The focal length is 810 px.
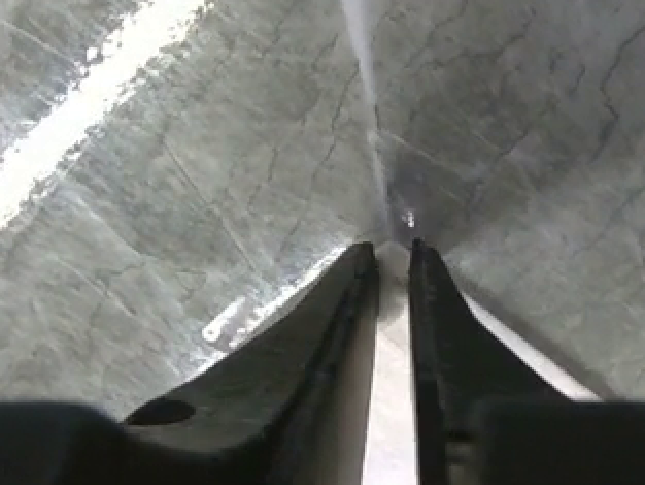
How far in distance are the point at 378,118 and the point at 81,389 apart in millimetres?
90

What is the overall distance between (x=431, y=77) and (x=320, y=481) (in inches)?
2.73

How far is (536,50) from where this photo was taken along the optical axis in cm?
13.2

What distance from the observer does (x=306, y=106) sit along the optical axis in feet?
0.469

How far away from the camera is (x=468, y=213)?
5.92 inches

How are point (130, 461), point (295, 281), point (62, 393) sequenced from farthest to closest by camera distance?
point (62, 393) > point (295, 281) > point (130, 461)

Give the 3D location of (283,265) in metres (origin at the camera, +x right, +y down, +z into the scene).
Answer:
(-0.007, 0.004, 0.161)

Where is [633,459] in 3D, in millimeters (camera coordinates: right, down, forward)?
(13, 9, 32)

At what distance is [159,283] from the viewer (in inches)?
6.55

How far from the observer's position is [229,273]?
6.43 inches

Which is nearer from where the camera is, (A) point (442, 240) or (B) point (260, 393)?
(B) point (260, 393)

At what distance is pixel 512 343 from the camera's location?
0.163m

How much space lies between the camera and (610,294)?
0.512 feet

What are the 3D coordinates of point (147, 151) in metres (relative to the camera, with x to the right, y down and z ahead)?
(-0.031, -0.017, 0.151)

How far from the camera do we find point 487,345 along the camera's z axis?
0.316ft

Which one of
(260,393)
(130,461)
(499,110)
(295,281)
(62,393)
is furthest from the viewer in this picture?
(62,393)

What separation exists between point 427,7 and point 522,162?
33 millimetres

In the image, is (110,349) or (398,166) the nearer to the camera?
(398,166)

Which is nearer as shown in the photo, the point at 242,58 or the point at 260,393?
the point at 260,393

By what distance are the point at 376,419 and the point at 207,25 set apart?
91 mm

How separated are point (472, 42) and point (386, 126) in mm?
22

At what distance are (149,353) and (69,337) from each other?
0.017 meters

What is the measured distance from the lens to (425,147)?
0.144 m
